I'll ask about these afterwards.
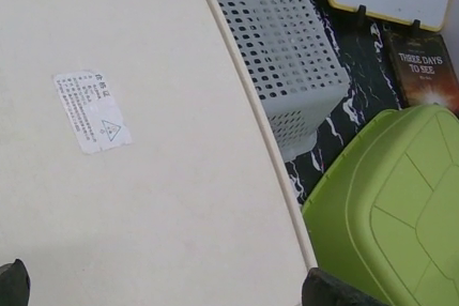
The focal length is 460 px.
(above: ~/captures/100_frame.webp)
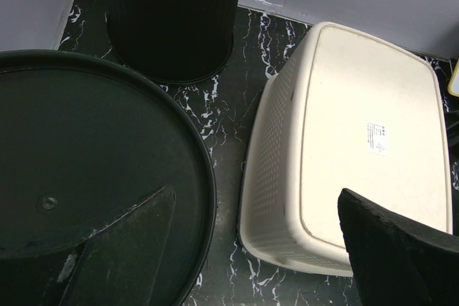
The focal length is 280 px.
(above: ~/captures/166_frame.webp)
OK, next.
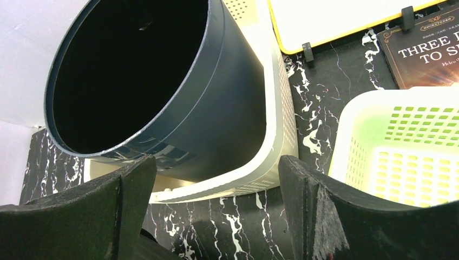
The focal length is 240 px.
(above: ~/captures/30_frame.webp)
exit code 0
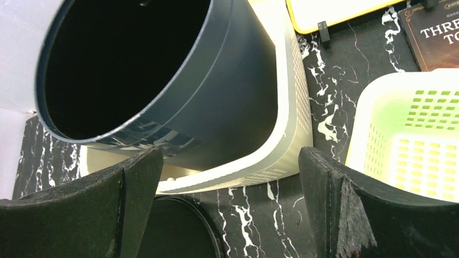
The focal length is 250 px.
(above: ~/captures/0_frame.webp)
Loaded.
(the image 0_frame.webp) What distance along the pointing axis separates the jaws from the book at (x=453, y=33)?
21.4 centimeters.

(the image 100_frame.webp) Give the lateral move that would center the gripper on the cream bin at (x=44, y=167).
Left 6.0 centimeters.

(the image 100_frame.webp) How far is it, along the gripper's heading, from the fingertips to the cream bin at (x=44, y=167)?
8.4 centimeters.

